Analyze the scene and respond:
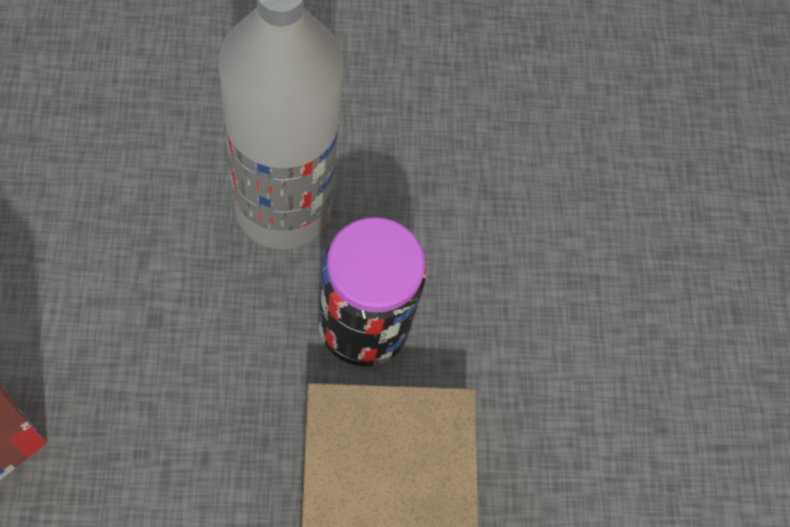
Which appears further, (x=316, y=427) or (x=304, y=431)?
(x=304, y=431)

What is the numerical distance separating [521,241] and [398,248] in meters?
0.207

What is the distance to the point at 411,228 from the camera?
95.9 centimetres

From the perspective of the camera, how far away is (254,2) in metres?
1.038

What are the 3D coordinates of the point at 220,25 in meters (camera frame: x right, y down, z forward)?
(-0.169, -0.231, 1.024)

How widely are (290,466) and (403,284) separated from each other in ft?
0.647

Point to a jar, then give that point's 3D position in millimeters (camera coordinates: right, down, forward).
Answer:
[370, 291], at (-18, 20, 775)

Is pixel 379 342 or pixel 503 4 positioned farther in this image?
pixel 503 4

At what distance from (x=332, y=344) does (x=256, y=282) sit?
98 mm

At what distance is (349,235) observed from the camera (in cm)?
79.1

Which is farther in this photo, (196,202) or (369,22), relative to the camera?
(369,22)

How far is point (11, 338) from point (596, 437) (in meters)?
0.502

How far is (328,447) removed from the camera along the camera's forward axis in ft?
2.656

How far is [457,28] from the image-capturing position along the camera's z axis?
1.049 m

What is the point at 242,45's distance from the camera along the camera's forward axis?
2.323 ft

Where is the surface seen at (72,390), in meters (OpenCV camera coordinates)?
(-0.268, 0.106, 0.873)

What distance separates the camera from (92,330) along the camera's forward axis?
89.5 centimetres

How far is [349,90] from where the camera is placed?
1.009m
